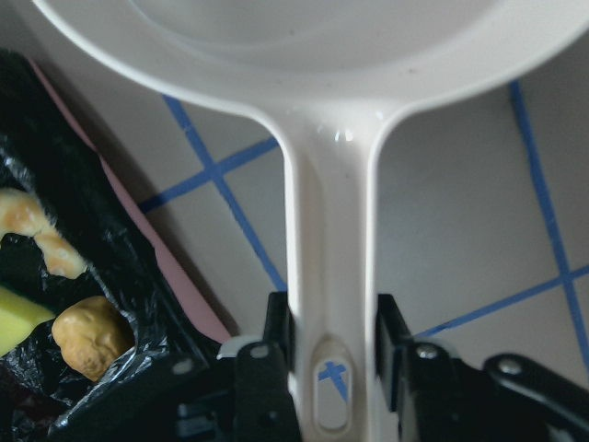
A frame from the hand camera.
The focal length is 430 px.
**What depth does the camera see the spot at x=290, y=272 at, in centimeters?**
14.2 cm

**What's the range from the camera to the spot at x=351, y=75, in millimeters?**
176 mm

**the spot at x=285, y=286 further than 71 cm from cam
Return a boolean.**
false

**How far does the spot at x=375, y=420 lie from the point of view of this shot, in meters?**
0.142 m

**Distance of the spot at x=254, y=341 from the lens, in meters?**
0.112 m

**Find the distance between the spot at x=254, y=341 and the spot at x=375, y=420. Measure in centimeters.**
5.9 cm

